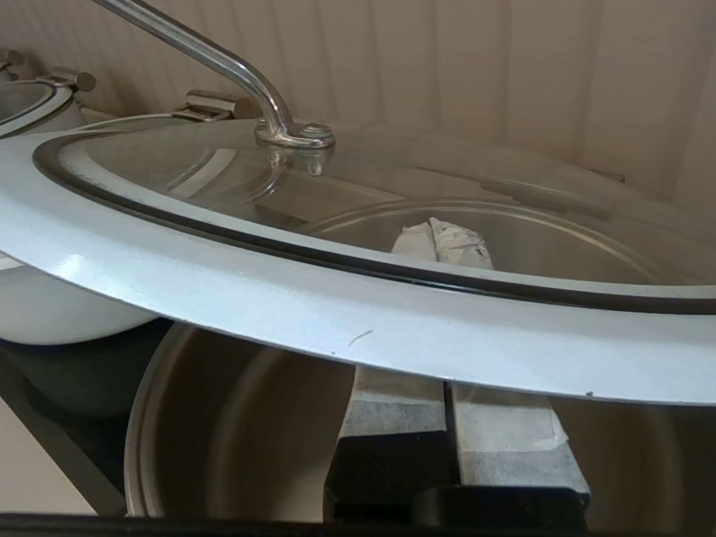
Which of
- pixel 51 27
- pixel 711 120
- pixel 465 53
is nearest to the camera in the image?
pixel 711 120

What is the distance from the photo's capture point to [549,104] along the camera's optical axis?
0.424 m

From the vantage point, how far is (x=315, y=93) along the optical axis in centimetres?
62.5

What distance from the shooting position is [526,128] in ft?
1.481

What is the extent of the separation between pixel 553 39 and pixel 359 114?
0.260 m

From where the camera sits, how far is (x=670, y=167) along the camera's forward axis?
0.380 metres

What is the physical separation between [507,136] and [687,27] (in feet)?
0.585

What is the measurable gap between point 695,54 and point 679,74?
0.059 feet

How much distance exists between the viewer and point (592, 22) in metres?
0.357

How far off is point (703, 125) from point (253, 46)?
21.18 inches

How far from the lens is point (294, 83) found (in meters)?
0.640

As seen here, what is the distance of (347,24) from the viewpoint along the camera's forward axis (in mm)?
517

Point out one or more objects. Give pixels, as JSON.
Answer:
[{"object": "lid", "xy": [392, 328]}]

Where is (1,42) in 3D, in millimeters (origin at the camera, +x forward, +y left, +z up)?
(1200, 857, 547)

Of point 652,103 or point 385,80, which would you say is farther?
point 385,80

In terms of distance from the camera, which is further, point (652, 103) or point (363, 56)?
point (363, 56)

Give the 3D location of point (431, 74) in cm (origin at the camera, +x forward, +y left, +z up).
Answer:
(49.4, -7.8, 20.3)

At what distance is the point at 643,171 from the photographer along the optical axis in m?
0.397
